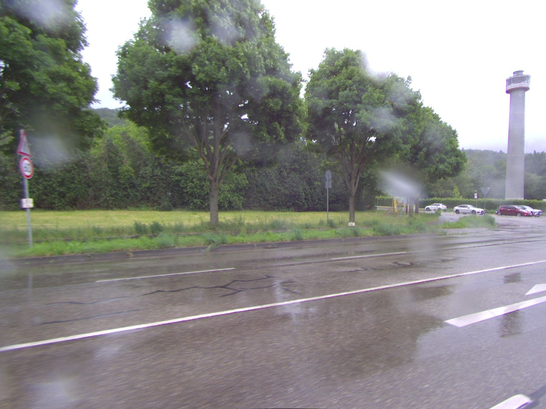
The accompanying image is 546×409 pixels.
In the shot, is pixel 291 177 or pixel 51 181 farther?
pixel 291 177

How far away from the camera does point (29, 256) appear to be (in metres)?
9.26

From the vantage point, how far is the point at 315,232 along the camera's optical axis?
13508mm

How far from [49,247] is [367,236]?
1149 centimetres

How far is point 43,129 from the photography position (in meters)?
14.3

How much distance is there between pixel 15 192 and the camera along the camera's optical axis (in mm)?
38022

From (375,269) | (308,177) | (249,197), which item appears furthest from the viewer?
(308,177)

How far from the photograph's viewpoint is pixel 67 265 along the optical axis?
10.0 meters

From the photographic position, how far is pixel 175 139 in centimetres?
1902

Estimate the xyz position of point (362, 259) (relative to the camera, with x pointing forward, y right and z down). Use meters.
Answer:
(8.87, 2.40, 1.43)

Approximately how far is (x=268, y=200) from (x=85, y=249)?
39.8 metres

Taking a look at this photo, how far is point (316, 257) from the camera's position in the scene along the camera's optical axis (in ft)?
30.7

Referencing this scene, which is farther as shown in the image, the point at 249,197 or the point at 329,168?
the point at 249,197

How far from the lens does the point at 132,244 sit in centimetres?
1054

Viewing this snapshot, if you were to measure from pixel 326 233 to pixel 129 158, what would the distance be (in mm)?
41294

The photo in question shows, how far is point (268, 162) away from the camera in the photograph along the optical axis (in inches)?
758

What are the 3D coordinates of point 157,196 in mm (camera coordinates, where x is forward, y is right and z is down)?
(44234, -14814, -1002)

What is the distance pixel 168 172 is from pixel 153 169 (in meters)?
1.83

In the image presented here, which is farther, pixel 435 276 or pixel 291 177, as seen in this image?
pixel 291 177

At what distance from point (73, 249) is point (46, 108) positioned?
5749 millimetres

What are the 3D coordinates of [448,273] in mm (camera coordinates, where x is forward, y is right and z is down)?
(7178, 3874, 1452)

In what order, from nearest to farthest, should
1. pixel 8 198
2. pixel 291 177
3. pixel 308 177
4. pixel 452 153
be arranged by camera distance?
pixel 452 153, pixel 8 198, pixel 291 177, pixel 308 177

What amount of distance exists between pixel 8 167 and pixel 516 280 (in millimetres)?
46517
